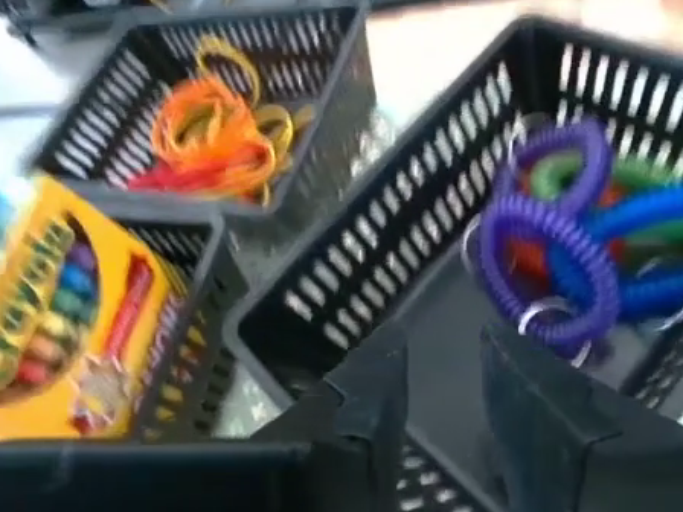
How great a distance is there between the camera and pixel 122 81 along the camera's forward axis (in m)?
0.282

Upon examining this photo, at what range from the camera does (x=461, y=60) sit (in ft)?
1.526

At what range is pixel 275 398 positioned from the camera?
142 millimetres

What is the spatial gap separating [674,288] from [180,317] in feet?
0.529

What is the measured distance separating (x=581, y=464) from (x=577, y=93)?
0.155 meters

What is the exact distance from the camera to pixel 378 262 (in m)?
0.179

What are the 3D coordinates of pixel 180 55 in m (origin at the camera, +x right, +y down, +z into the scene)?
(-0.089, -0.112, 0.289)

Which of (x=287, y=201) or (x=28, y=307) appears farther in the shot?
(x=287, y=201)

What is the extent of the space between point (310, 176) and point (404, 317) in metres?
0.067

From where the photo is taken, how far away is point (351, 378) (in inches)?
3.03

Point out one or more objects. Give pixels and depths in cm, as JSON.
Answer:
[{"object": "crayon box", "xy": [48, 308], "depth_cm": 15.4}]

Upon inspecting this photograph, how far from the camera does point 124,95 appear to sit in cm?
28.2

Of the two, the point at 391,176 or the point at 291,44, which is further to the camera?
the point at 291,44

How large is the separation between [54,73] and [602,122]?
3.243 m

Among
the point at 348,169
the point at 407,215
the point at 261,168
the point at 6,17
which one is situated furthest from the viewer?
the point at 6,17

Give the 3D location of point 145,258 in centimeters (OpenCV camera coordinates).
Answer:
(-7.1, 0.1, 18.9)

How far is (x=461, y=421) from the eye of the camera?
0.168m

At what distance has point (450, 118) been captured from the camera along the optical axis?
173 mm
